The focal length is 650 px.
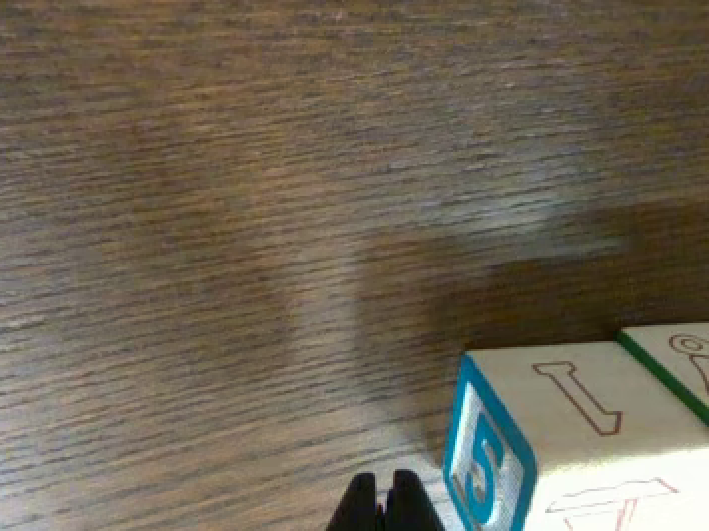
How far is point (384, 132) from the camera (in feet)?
0.31

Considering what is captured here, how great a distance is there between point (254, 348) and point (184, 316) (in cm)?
1.2

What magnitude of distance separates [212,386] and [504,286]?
0.05 metres

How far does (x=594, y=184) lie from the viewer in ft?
0.35

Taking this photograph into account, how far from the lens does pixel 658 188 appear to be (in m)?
0.11

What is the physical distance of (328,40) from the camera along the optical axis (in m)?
0.09

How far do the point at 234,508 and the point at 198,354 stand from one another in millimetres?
34

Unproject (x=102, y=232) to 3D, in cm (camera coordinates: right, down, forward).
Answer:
(-3.5, -0.5, 9.3)

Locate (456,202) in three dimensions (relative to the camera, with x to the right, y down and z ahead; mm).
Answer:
(16, -10, 102)

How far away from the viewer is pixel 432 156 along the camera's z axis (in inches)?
3.85

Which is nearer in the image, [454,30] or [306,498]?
[454,30]

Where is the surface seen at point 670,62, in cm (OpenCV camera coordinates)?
(4.9, -3.2, 9.9)

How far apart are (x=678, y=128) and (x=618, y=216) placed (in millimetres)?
17

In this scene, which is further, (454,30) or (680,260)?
(680,260)

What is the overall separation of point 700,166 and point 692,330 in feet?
0.10

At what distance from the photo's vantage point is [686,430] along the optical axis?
9.5 cm

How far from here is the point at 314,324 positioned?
10.6 centimetres

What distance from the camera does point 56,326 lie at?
9.7 centimetres

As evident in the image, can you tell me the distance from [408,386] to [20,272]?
0.209ft

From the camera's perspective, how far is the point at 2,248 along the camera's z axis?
0.09 meters
